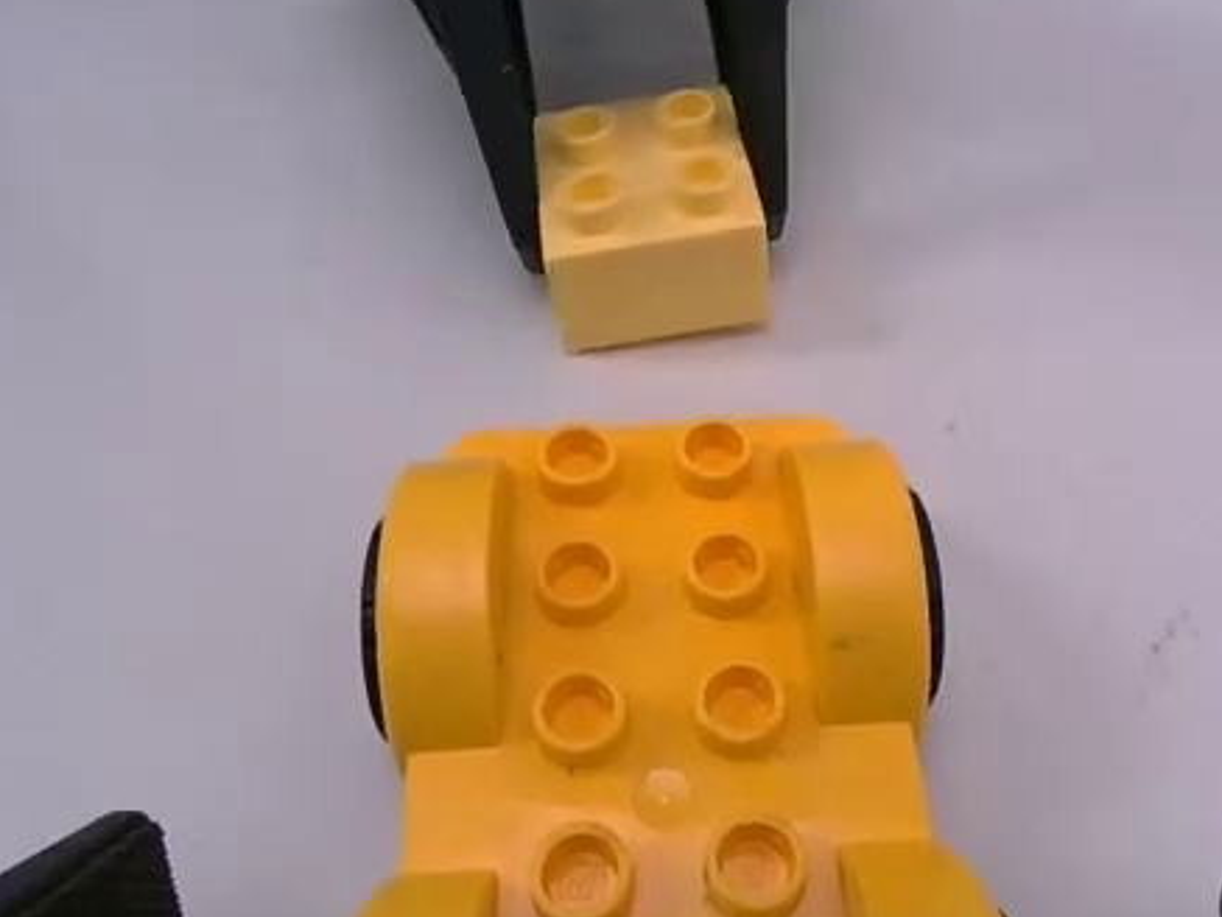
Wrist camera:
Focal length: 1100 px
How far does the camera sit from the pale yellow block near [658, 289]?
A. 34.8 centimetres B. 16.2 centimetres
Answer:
B.
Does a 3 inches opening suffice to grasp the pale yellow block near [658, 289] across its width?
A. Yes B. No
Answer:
A.
